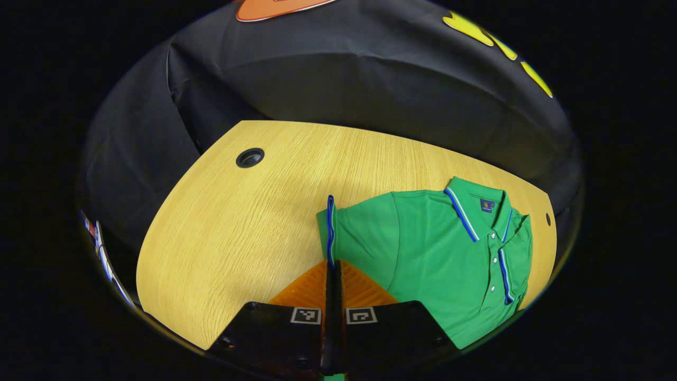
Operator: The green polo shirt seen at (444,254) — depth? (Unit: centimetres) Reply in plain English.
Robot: By my estimate, the green polo shirt seen at (444,254) is 16.5 cm from the camera.
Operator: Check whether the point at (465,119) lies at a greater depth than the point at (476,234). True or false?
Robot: true
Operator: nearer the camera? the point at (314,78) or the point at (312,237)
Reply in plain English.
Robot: In the comparison between the point at (314,78) and the point at (312,237), the closer to the camera is the point at (312,237).
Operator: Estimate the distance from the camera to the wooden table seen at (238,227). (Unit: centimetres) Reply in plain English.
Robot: The wooden table seen at (238,227) lies at roughly 18.7 cm from the camera.
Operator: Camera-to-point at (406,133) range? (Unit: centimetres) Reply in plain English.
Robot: The camera sees the point at (406,133) at a depth of 30.0 cm.
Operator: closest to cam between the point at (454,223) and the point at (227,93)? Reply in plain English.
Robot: Of the point at (454,223) and the point at (227,93), the lower depth value goes to the point at (454,223).
